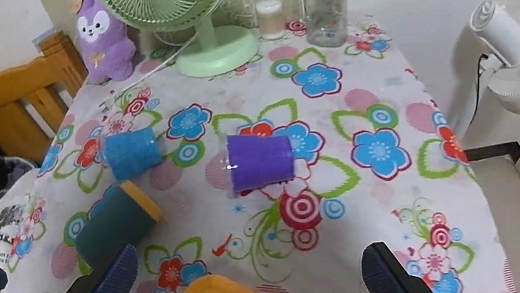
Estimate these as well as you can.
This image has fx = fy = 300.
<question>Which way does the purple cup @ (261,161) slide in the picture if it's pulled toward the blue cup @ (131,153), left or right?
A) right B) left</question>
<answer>B)</answer>
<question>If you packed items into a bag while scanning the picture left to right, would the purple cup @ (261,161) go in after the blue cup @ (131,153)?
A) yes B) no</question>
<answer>A)</answer>
